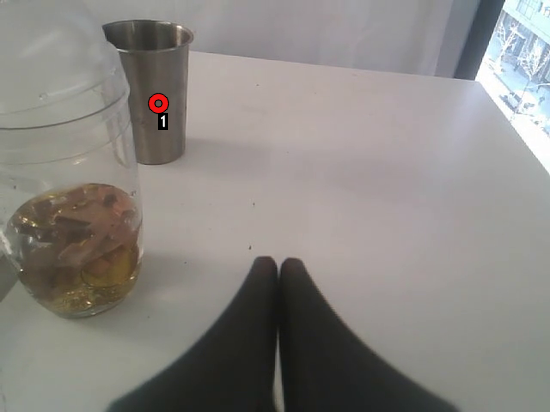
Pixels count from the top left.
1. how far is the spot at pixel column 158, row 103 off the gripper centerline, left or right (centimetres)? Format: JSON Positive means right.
{"right_cm": -10.6}
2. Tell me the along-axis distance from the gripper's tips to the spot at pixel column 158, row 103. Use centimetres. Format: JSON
{"value_cm": 30.0}
